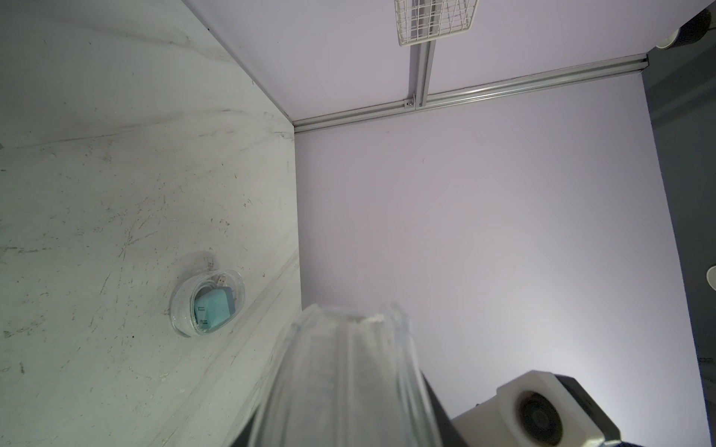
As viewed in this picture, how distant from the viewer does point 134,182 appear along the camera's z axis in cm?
28.9

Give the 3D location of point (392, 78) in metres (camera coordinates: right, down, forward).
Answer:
(0.107, -0.347, 0.659)

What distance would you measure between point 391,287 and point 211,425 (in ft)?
1.641

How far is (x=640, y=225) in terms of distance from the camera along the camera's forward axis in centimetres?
62.3

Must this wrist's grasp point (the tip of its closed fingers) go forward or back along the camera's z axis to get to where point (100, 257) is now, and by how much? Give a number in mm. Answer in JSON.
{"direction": "forward", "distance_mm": 156}

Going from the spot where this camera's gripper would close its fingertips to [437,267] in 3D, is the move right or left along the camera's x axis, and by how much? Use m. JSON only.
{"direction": "right", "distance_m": 0.242}

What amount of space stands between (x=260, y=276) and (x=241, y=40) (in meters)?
0.447

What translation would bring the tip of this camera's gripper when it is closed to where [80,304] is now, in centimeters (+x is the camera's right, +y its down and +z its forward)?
(-25.0, 2.2, 13.7)

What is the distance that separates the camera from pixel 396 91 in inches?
28.03

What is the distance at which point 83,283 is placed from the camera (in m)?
0.235

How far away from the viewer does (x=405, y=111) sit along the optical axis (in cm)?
75.9

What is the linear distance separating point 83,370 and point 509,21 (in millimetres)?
802

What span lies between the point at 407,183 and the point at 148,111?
0.606 meters

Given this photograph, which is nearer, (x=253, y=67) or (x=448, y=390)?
(x=253, y=67)

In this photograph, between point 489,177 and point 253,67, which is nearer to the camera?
point 253,67

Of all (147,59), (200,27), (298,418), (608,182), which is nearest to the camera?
(298,418)

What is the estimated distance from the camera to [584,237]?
2.122 ft

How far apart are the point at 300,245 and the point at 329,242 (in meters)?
0.097

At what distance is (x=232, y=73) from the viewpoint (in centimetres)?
49.2

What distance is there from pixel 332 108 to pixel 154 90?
1.674 feet

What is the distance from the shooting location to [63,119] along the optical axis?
23.2 centimetres

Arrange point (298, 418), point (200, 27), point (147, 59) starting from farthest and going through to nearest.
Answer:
point (200, 27), point (147, 59), point (298, 418)

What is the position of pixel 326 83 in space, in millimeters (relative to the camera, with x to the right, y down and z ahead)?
(-65, -332, 653)

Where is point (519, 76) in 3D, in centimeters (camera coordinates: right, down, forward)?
(45.2, -36.4, 67.8)

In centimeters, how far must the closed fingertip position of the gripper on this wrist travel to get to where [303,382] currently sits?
1.9

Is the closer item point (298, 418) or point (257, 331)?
point (298, 418)

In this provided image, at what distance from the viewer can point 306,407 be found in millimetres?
81
